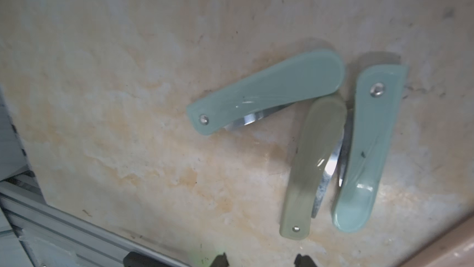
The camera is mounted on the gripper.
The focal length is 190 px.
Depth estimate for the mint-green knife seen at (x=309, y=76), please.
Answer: 9.9 cm
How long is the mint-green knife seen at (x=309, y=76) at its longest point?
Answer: 9.7 cm
